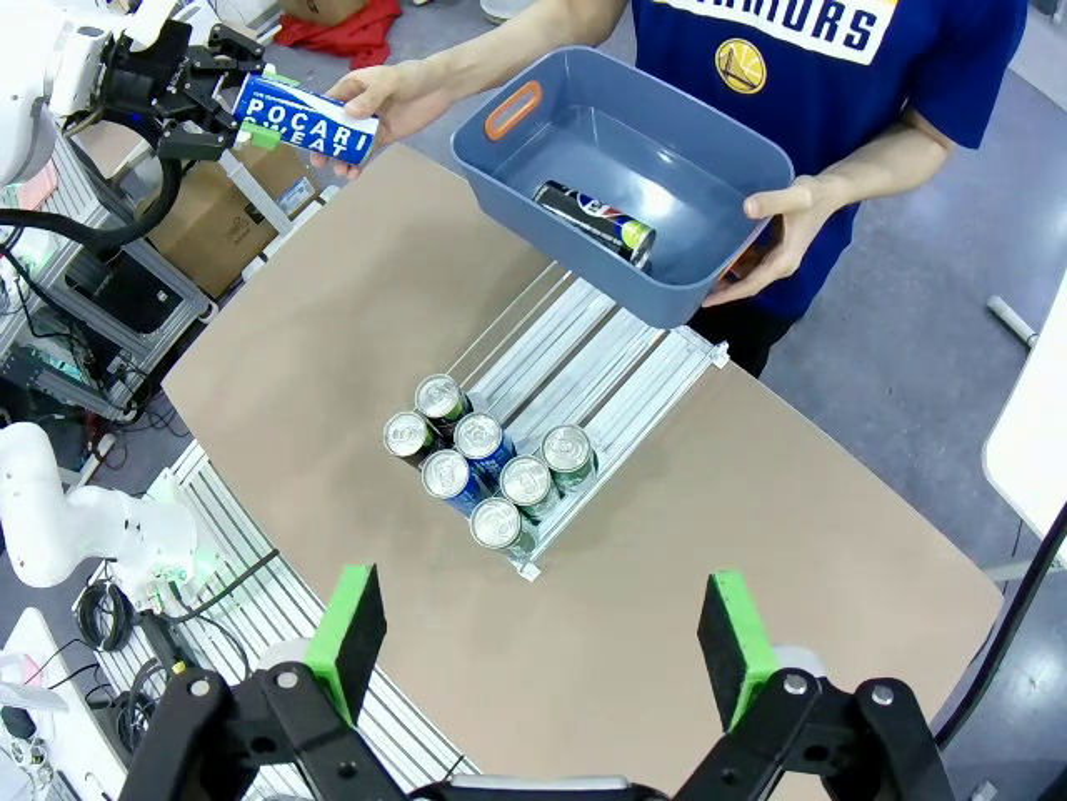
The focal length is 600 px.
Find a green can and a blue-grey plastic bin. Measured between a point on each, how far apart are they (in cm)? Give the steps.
Green can: pixel (569, 451), depth ≈ 60.6 cm
Blue-grey plastic bin: pixel (587, 124), depth ≈ 60.2 cm
Difference in the image plane ≈ 35.4 cm
Depth difference = 60.6 − 60.2 = 0.4 cm
Distance = √(difference in the image plane² + depth difference²) = √(35.4² + 0.4²) = 35.4 cm
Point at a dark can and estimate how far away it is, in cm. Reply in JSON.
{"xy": [624, 234], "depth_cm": 49.7}
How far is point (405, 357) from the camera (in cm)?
82.9
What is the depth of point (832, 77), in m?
0.48
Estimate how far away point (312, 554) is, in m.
0.76
